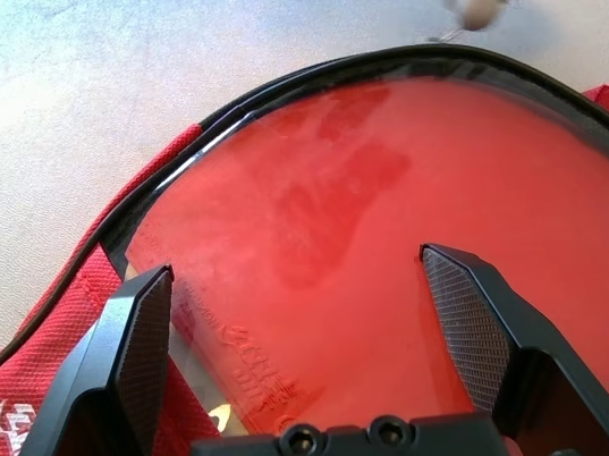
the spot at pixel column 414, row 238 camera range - 139 mm
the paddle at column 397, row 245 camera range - 138 mm
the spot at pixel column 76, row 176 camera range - 179 mm
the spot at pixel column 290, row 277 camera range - 135 mm
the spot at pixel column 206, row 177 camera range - 153 mm
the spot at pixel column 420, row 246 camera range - 136 mm
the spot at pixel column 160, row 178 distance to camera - 153 mm
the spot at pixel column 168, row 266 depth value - 125 mm
